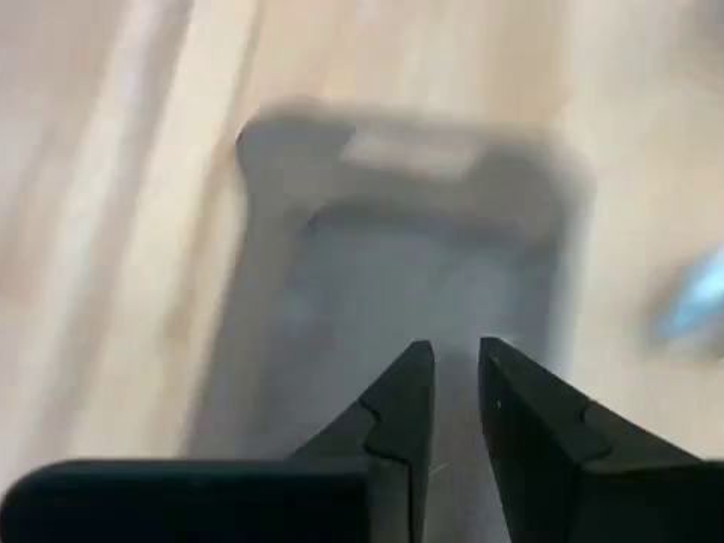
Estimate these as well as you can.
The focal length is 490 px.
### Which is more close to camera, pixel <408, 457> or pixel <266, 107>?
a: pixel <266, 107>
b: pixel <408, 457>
b

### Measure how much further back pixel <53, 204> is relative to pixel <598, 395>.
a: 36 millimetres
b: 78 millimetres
b

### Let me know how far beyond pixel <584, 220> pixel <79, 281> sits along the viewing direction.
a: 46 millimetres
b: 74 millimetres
a

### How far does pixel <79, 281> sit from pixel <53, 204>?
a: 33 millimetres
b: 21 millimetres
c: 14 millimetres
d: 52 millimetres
d

